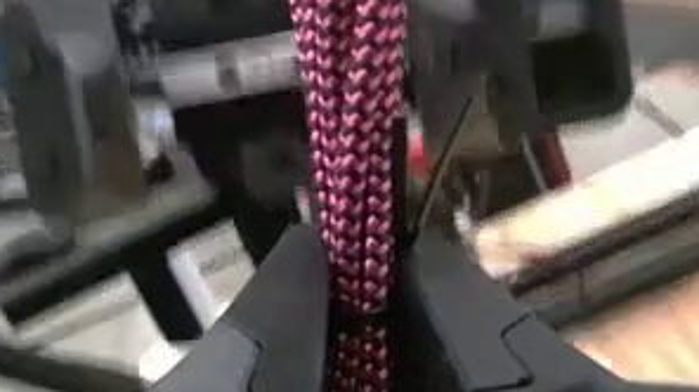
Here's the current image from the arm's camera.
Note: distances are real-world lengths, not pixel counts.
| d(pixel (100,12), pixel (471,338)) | 0.136 m. |
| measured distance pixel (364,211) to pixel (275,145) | 0.122 m. |
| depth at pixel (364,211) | 0.093 m. |
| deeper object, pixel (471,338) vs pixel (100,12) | Pixel (100,12). |
